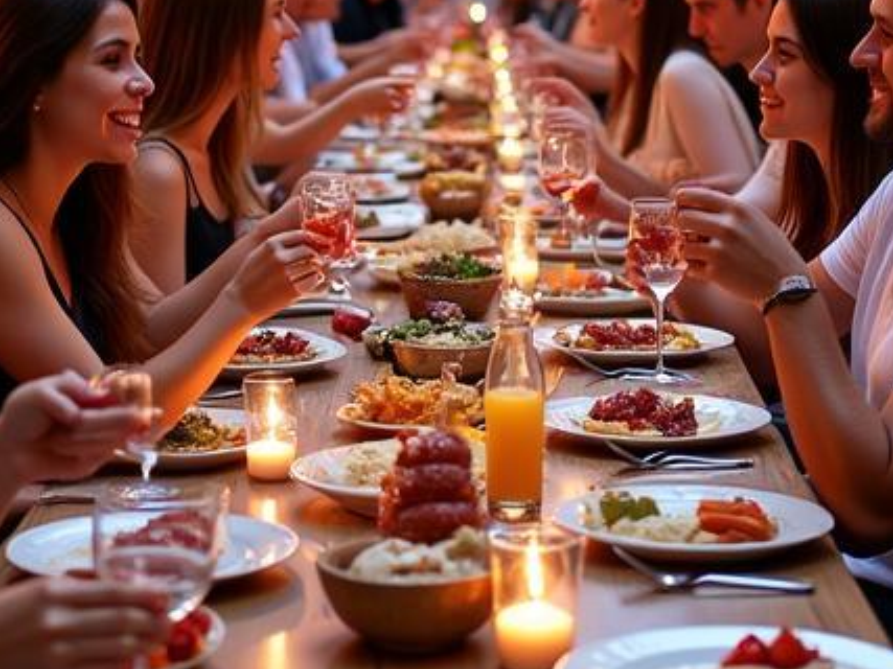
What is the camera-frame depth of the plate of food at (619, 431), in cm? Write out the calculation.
Edges: (546, 406), (768, 427)
Actual span across the line of sight ≈ 30.3 cm
Span in the image = √((768 − 546)² + (427 − 406)²) = 223 px
Focal length ≈ 2350 px
Distance = focal length × actual span ÷ span in the image = 2350 × 30.3 ÷ 223 = 319.3 cm
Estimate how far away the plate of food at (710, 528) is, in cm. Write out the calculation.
Edges: (553, 521), (832, 521)
Actual span across the line of sight ≈ 30.5 cm
Span in the image = 832 − 553 = 279 px
Distance = focal length × actual span ÷ span in the image = 2350 × 30.5 ÷ 279 = 256.9 cm
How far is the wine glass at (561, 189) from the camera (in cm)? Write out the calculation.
Edges: (567, 125), (564, 245)
Actual span across the line of sight ≈ 22.6 cm
Span in the image = √((567 − 564)² + (245 − 125)²) = 120 px
Distance = focal length × actual span ÷ span in the image = 2350 × 22.6 ÷ 120 = 442.6 cm
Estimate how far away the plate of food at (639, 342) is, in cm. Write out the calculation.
Edges: (551, 348), (734, 341)
Actual span across the line of sight ≈ 29.8 cm
Span in the image = √((734 − 551)² + (348 − 341)²) = 183 px
Distance = focal length × actual span ÷ span in the image = 2350 × 29.8 ÷ 183 = 382.7 cm
